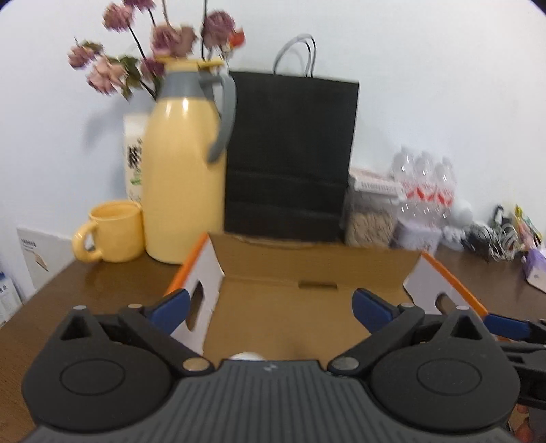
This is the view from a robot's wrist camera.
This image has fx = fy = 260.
> Estimate depth: the point at (210, 136). (Unit: centimeters)
Roughly 33.6 cm.
> Depth reading at the point at (116, 96) (centimeters)?
Its depth is about 52.4 cm.
> how far is it the point at (430, 135) to the point at (116, 96)
(Unit: centimeters)
About 82.6 cm apart.
